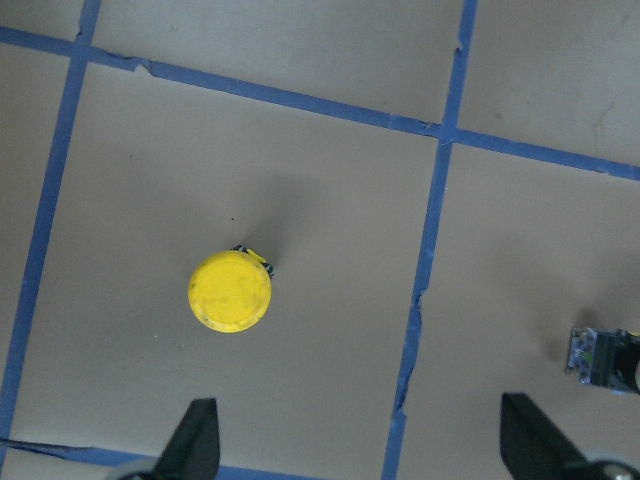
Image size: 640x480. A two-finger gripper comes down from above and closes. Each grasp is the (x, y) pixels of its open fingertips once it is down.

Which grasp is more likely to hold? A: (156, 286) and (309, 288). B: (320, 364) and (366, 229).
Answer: A

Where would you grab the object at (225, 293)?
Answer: [[205, 239], [264, 338]]

